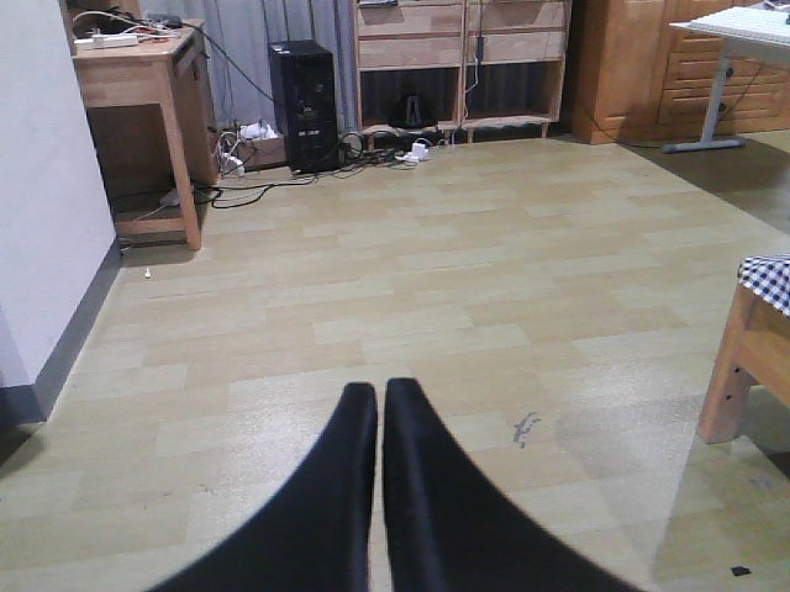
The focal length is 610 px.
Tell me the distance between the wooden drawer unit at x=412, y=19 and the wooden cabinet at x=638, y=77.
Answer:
Around 50.0 in
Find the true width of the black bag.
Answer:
Around 9.1 in
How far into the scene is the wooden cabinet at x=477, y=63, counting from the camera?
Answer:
Around 130.6 in
